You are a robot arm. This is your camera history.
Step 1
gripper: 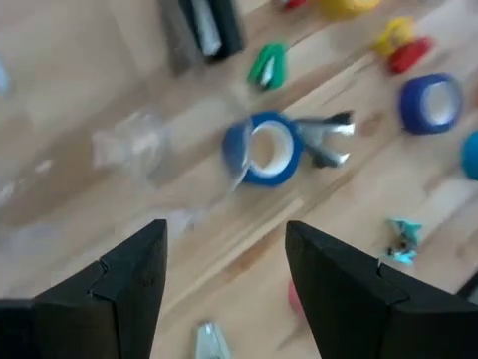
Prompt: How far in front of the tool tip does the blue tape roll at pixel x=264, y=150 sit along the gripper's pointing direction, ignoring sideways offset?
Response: 6.5 inches

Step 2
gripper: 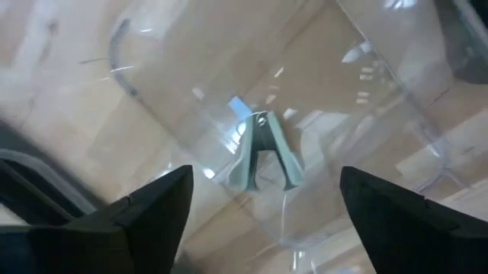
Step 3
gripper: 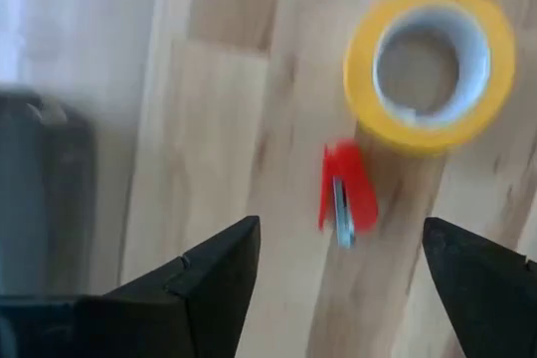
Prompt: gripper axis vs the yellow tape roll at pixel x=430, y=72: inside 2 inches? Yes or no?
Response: no

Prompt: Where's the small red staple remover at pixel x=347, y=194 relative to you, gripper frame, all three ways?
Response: 0.2 inches right, then 0.1 inches up, then 1.3 inches forward

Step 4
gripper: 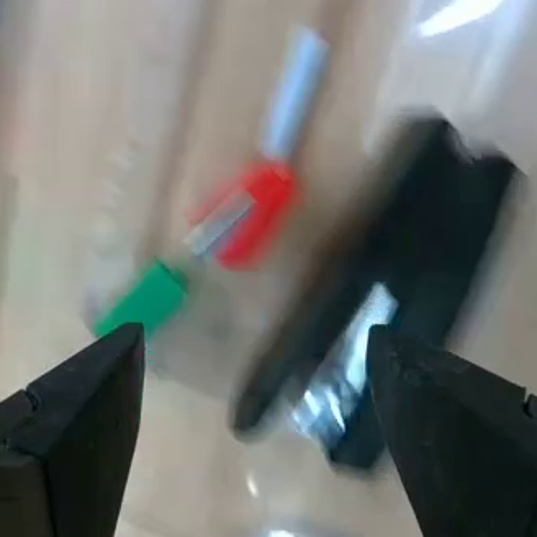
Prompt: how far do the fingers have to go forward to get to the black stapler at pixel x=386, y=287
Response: 2.3 inches

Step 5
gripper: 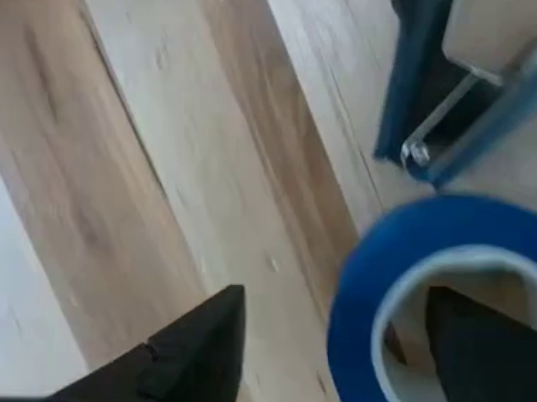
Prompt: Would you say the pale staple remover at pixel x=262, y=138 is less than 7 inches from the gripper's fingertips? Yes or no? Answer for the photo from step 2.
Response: yes

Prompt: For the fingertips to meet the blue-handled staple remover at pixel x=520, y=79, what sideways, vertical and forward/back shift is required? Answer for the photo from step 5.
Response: 1.3 inches right, then 2.1 inches up, then 0.0 inches back

